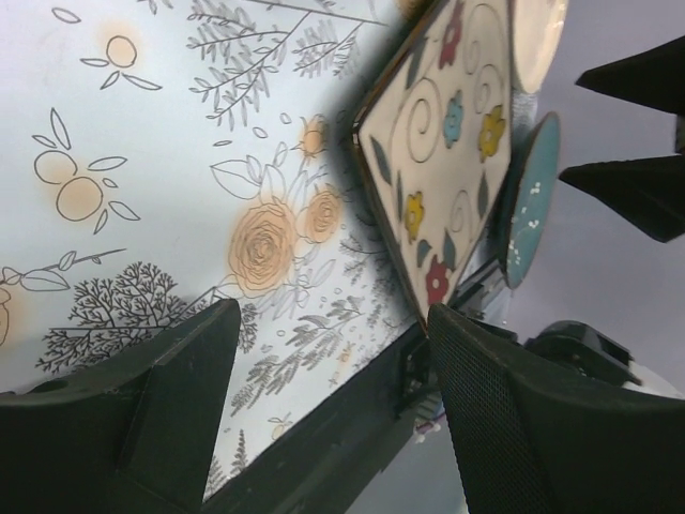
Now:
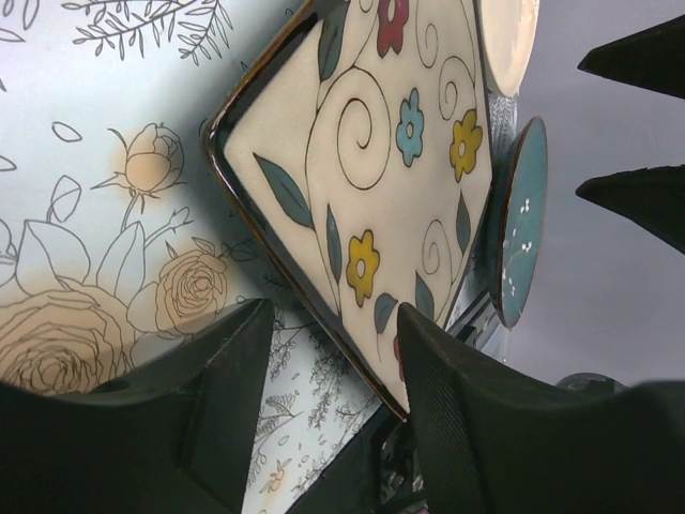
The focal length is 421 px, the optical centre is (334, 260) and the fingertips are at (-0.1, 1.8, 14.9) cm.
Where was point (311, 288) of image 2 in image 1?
[388, 224]
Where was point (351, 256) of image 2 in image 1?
[407, 208]
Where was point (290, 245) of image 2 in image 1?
[381, 195]
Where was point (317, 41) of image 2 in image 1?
[408, 65]
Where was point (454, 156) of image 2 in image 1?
[481, 142]
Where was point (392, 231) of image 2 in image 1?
[433, 195]
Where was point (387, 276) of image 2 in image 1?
[427, 227]
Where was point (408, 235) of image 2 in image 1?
[443, 199]
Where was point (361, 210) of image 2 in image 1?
[416, 177]
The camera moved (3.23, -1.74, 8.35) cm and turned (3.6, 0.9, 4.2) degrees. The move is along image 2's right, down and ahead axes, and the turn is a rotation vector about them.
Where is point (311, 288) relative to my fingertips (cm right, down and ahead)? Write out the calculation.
Match in image 1: (388, 224)
Lens distortion: small
Corrected for the turn = (388, 224) rotated by (-3.6, -0.9, -4.2) degrees = (379, 247)
Shift in x = 379 − 311 = 68 px
Pixels from centre = 379 − 334 = 45 px
Depth = (focal length × move right − pixels from centre × move ahead) / shift = (421 × 3.23 − 45 × 8.35) / 68 = (1359.83 − 375.75) / 68 = 984.08 / 68 = 14.5 cm
Right of the camera = (x − centre x) × depth / focal length = (311 − 334) × 14.5 / 421 = -0.8 cm
Down from the camera = (y − centre y) × depth / focal length = (288 − 260) × 14.5 / 421 = 1.0 cm
From the fingertips = (right, down, depth) − fingertips = (-0.8, 1.0, 14.5) − (-0.1, 1.8, 14.9) = (-0.7, -0.8, -0.4) cm
Between the fingers? yes
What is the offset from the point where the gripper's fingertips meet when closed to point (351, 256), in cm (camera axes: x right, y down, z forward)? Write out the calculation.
Match in image 1: (407, 208)
Lens distortion: small
Corrected for the turn = (407, 208) rotated by (-3.6, -0.9, -4.2) degrees = (397, 230)
Shift in x = 397 − 351 = 46 px
Pixels from centre = 397 − 334 = 63 px
Depth = (focal length × move right − pixels from centre × move ahead) / shift = (421 × 3.23 − 63 × 8.35) / 46 = (1359.83 − 526.05) / 46 = 833.78 / 46 = 18.1 cm
Right of the camera = (x − centre x) × depth / focal length = (351 − 334) × 18.1 / 421 = 0.7 cm
Down from the camera = (y − centre y) × depth / focal length = (256 − 260) × 18.1 / 421 = -0.2 cm
From the fingertips = (right, down, depth) − fingertips = (0.7, -0.2, 18.1) − (-0.1, 1.8, 14.9) = (0.8, -2.0, 3.2) cm
Between the fingers? no
